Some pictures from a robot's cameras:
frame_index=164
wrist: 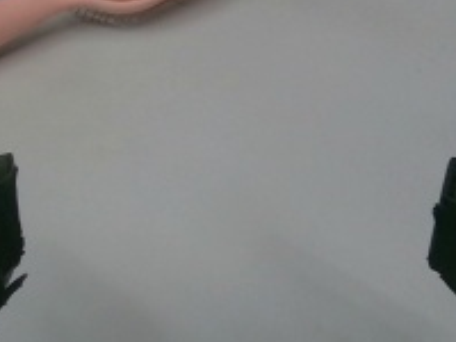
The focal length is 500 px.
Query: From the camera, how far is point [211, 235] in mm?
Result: 189
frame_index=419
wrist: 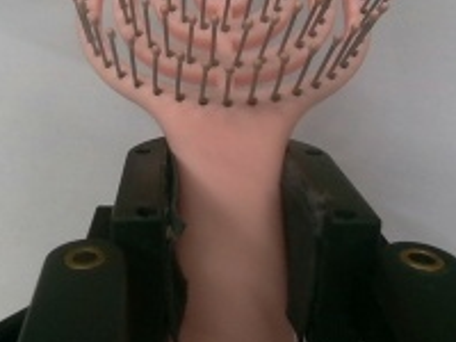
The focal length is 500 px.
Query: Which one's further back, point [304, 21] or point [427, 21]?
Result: point [427, 21]
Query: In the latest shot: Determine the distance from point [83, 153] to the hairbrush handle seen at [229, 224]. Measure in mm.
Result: 114
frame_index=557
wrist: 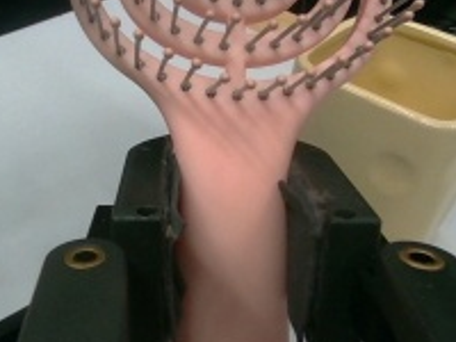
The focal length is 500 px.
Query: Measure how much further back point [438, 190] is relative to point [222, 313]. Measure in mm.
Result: 136
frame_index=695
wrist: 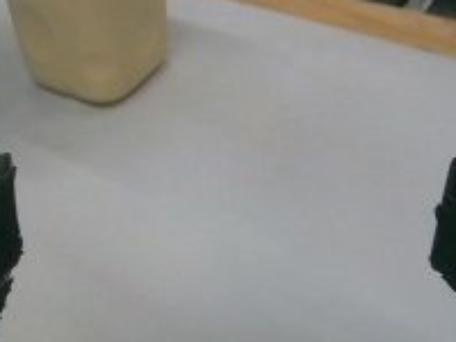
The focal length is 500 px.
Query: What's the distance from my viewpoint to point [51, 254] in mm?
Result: 242
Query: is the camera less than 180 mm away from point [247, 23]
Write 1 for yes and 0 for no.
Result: 0
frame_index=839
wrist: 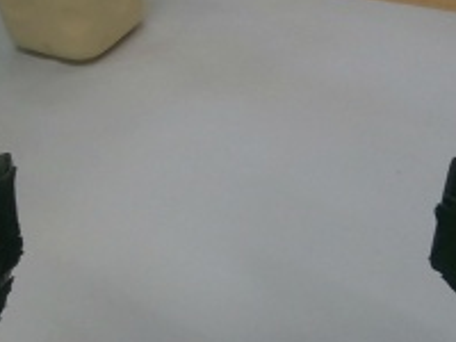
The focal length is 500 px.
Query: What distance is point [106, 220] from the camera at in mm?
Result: 229
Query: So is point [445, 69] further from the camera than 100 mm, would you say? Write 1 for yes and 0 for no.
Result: 1
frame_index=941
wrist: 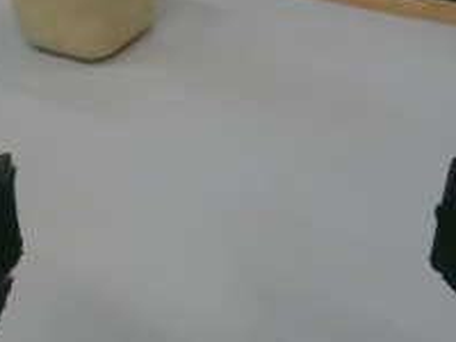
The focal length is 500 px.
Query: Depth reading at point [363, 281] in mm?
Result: 210
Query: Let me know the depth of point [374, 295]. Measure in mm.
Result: 206
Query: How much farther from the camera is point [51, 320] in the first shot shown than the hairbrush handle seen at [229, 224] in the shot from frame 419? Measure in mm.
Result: 70
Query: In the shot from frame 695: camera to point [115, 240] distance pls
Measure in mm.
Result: 250
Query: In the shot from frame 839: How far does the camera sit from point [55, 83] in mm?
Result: 314
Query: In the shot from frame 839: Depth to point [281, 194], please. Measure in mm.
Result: 240
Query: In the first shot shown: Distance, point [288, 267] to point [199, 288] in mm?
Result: 33
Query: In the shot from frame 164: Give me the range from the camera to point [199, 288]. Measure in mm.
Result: 172
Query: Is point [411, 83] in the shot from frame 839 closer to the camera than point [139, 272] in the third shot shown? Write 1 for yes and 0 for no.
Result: 0
